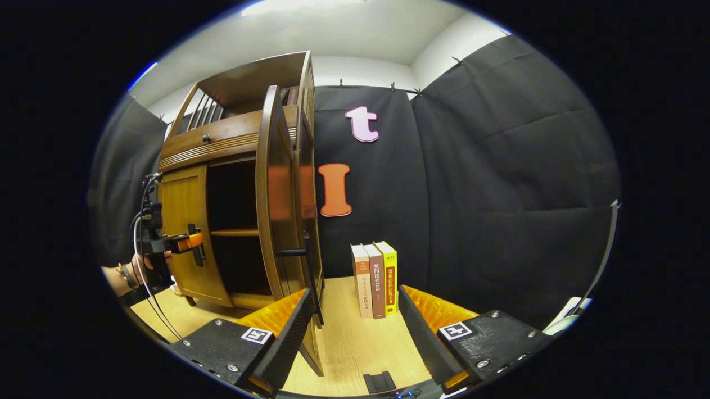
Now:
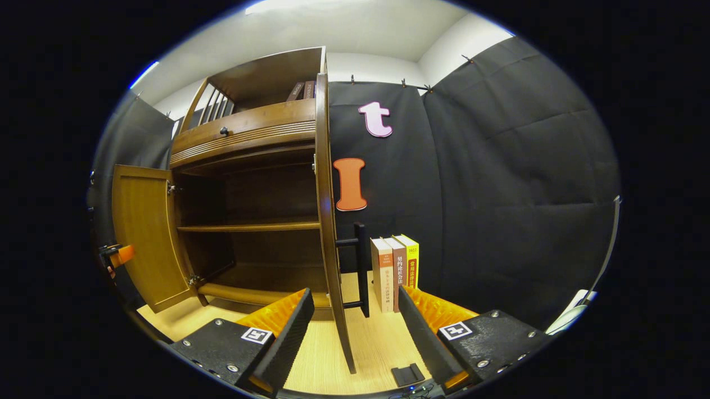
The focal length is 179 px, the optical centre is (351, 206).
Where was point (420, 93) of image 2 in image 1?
[410, 96]
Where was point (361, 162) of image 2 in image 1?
[346, 168]
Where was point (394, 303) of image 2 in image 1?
[373, 310]
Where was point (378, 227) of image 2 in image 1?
[361, 233]
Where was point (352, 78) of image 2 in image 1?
[340, 82]
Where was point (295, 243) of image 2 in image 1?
hidden
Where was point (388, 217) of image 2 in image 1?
[373, 223]
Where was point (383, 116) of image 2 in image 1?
[370, 121]
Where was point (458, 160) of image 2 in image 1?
[445, 165]
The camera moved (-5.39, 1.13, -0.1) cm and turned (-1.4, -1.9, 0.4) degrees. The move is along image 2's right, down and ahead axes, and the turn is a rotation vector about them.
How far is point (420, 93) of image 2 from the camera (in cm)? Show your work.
Match in image 1: (410, 96)
Lens distortion: too large to triangulate
Estimated depth ≈ 103.5 cm
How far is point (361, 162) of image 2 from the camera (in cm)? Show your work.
Match in image 1: (346, 168)
Lens distortion: small
Corrected for the turn = (346, 168) rotated by (1.4, 1.9, -0.4) degrees = (352, 163)
Shift in x = 352 - 361 = -9 px, too small to triangulate
Estimated depth ≈ 99.6 cm
